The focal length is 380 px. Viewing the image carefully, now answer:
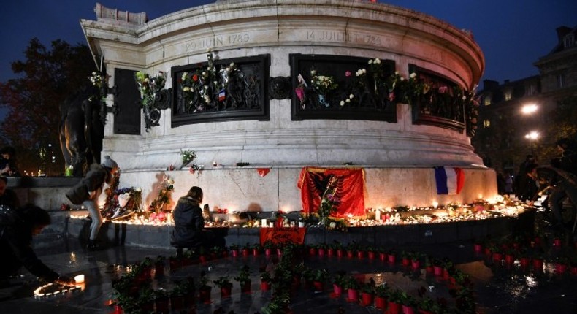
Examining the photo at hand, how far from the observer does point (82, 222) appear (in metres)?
10.2

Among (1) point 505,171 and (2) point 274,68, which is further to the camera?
(1) point 505,171

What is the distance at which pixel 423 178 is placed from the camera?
433 inches

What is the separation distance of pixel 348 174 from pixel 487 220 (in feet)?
12.0

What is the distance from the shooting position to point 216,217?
32.4 ft

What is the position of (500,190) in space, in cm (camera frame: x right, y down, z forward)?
(1027, 164, 1848)

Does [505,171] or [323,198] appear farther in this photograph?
[505,171]

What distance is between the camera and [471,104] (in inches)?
619

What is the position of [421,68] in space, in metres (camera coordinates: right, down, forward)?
(4.41, -2.94, 12.64)

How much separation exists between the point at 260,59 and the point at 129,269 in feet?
22.6

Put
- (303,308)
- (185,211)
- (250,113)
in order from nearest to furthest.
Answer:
(303,308) → (185,211) → (250,113)

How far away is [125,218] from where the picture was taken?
10.5 m

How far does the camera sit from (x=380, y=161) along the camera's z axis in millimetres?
10891

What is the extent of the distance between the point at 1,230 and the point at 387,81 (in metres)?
10.0

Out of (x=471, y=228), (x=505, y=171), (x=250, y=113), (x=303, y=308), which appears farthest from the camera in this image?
(x=505, y=171)

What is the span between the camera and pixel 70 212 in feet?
38.0

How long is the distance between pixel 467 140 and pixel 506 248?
9281 mm

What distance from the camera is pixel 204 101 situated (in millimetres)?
11734

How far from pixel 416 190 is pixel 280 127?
430cm

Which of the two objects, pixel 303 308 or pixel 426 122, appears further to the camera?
pixel 426 122

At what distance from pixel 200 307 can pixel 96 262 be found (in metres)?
3.73

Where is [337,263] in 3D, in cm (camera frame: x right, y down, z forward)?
(94, 203, 725)

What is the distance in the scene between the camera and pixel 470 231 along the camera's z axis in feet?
30.6
